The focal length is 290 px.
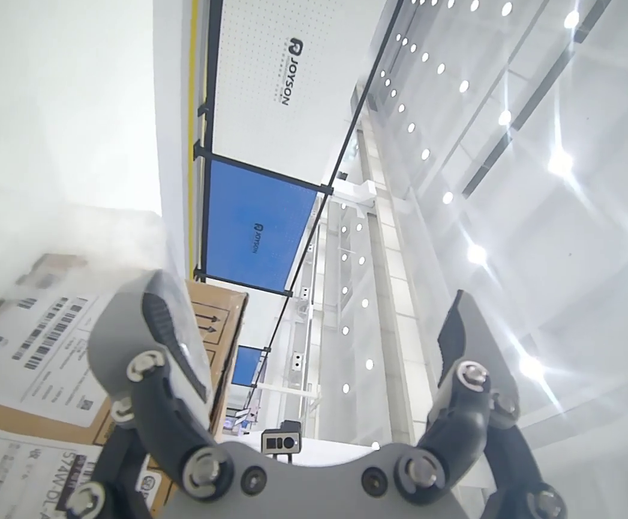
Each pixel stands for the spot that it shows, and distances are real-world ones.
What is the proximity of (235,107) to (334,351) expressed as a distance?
624.2cm

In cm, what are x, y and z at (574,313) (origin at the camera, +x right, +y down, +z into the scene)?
(350.4, 72.1, 364.3)

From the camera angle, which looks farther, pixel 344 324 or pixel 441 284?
pixel 344 324

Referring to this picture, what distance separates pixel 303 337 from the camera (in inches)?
265.04

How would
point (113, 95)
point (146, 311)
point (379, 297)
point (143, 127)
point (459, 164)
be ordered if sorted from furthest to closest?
point (379, 297) → point (459, 164) → point (143, 127) → point (113, 95) → point (146, 311)

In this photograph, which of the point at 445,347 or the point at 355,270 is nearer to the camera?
the point at 445,347

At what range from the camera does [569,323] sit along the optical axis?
370.3 cm

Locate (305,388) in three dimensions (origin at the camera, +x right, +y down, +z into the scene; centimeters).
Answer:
(-18.9, 301.1, 647.0)

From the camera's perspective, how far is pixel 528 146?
14.268 feet

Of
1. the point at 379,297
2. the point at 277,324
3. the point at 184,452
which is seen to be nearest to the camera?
the point at 184,452

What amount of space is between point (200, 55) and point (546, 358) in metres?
5.421

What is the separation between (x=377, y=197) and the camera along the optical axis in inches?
303.33

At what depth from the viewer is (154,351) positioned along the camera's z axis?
79 mm

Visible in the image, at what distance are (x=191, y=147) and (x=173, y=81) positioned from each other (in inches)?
23.68

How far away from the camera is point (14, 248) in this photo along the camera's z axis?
7.44 inches

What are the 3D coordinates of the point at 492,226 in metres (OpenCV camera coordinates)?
(3.122, -0.575, 5.016)

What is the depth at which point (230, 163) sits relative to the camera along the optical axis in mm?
2429

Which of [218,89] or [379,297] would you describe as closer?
[218,89]

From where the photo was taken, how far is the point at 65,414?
0.147 meters

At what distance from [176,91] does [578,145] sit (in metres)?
4.711

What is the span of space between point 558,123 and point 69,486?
552.8cm

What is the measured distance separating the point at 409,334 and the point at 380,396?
5.138ft

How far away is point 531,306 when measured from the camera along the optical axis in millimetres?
4258
